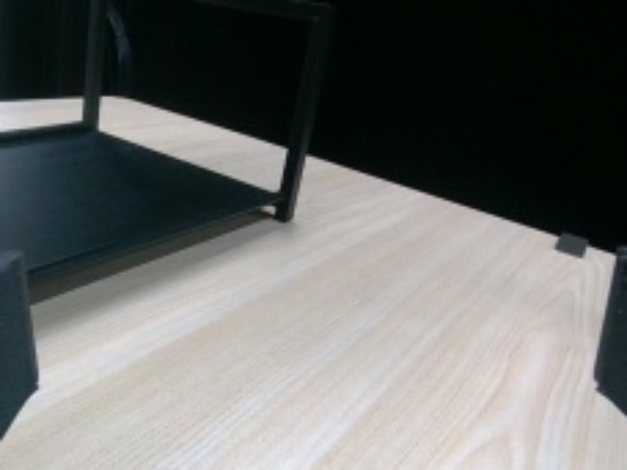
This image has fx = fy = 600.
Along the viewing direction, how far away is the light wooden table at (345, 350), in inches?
11.5 in

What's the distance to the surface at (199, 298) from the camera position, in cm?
31.1 cm

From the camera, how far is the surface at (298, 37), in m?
1.231 m

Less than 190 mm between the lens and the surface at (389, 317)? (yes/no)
No

